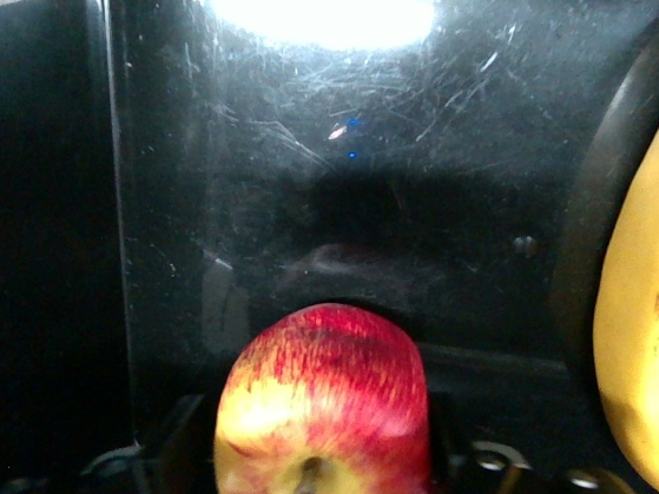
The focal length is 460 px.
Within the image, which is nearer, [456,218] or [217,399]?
[456,218]

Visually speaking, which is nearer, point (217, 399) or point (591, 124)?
point (591, 124)

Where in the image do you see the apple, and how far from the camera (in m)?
[322,416], 0.114 m

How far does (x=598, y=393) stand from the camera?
180mm

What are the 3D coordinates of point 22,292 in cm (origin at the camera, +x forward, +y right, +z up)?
(14.0, -9.2, -1.4)

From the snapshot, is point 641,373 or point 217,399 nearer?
point 641,373

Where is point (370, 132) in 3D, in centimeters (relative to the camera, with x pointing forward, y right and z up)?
(15.6, 1.4, 3.9)

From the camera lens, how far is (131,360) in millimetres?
189

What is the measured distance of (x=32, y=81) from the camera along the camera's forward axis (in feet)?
0.446

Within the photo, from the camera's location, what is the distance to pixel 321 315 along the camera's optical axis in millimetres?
147

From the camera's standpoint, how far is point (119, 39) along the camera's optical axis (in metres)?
0.153

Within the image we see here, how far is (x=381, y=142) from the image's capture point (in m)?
0.157

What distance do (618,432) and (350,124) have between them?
14.5 centimetres

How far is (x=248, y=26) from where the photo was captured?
0.149 metres

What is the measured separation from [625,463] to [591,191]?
12.0 centimetres

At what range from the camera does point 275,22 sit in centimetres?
14.8

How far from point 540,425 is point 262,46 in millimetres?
181

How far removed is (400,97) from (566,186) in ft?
0.218
